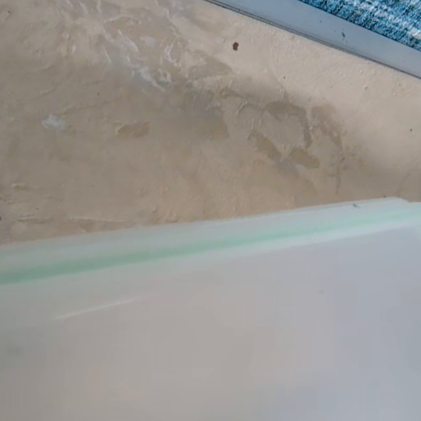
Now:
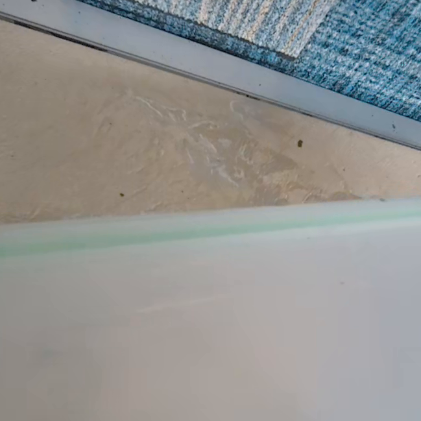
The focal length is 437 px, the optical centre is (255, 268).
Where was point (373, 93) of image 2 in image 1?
out of view
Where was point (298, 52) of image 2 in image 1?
out of view
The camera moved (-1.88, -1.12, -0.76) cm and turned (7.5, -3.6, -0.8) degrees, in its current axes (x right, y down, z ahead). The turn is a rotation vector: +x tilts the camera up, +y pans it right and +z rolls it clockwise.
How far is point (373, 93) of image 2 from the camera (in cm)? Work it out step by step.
Same point in image 1: out of view, so can't triangulate
Estimated depth ≈ 29.8 cm
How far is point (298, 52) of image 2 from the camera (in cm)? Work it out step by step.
Same point in image 1: out of view, so can't triangulate
Estimated depth ≈ 26.6 cm
